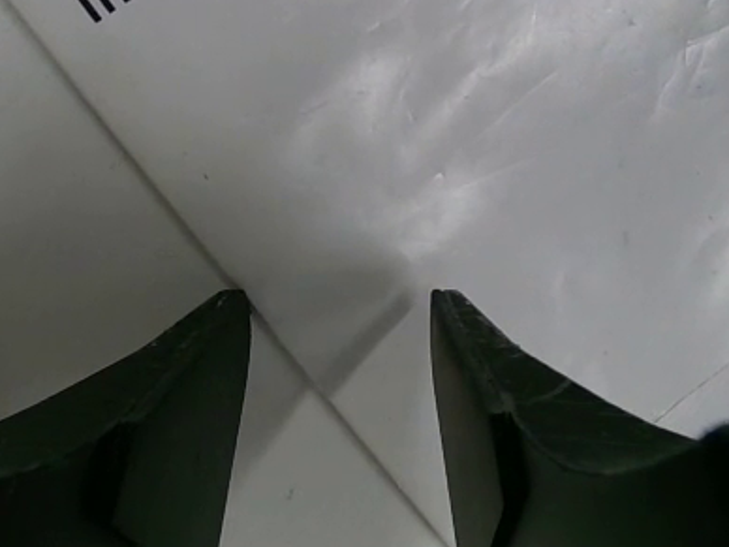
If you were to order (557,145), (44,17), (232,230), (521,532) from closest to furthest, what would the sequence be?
(521,532) < (44,17) < (232,230) < (557,145)

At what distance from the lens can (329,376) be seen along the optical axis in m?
0.17

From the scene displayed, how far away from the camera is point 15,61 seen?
0.12 metres

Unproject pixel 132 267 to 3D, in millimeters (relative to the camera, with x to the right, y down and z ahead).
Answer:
(-45, -1, 142)

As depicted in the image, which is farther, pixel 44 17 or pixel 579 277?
pixel 579 277

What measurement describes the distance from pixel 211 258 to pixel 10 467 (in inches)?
3.43

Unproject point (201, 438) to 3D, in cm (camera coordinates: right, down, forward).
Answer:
(-2.4, 2.5, 11.1)

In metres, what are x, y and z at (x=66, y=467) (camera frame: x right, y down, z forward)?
(-0.026, 0.017, 0.064)

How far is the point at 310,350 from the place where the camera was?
0.16 m

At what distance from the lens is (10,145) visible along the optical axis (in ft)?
0.42

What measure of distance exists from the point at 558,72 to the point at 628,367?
8.5 centimetres

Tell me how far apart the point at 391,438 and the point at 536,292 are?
0.164 feet

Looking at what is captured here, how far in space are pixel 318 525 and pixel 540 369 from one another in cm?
9.7

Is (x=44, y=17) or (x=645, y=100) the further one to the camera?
(x=645, y=100)

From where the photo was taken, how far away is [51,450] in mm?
72

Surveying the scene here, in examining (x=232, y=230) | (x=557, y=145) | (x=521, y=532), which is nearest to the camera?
(x=521, y=532)

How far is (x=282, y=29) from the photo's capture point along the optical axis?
13.8cm

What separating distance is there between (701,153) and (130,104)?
14.2 centimetres

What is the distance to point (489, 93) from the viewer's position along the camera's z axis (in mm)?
159

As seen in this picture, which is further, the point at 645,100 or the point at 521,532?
the point at 645,100

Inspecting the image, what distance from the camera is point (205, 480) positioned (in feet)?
0.38

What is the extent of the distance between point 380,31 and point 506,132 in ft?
0.12

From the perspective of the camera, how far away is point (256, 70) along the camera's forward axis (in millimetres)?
139
